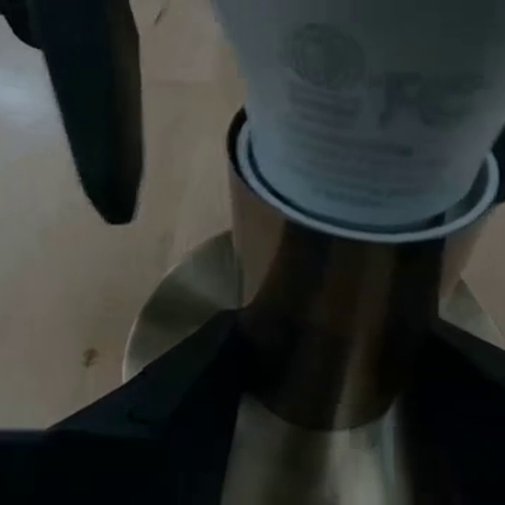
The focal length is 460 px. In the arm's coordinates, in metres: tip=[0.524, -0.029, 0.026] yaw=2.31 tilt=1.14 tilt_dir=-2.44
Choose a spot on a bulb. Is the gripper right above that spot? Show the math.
Bulb: at (389, 82)
Where the gripper would land: (317, 385)
Offset right in the picture: about -0.003 m
Offset up in the picture: about -0.019 m, after correcting for the viewing angle (in raw pixels, the point is above the landing spot)
Picture right, in the arm's axes = (cos(yaw), sin(yaw)) = (cos(2.31), sin(2.31)) = (-0.674, 0.739)
Picture up, in the arm's axes = (-sin(yaw), cos(yaw)) = (-0.739, -0.674)
Move = offset right * picture right + offset up * picture up = -0.003 * (-0.674, 0.739) + (-0.019) * (-0.739, -0.674) = (0.016, 0.011) m
Target = tip + move = (0.524, -0.029) + (0.016, 0.011) = (0.540, -0.018) m
Length of the move = sqrt(0.016^2 + 0.011^2) = 0.019 m
Lined up (within 0.02 m)? 0.019 < 0.02, so yes
